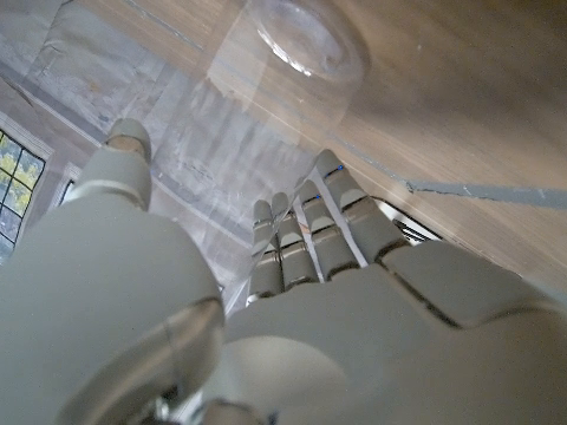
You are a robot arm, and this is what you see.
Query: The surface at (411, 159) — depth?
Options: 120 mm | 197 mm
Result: 197 mm
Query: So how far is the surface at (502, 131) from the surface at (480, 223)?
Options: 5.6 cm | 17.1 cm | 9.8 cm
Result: 17.1 cm
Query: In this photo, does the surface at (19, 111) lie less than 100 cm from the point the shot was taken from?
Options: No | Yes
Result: Yes
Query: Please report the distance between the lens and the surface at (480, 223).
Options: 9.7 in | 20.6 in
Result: 9.7 in
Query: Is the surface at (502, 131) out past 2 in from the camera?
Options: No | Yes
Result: Yes
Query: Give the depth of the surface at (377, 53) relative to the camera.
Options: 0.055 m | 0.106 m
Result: 0.106 m
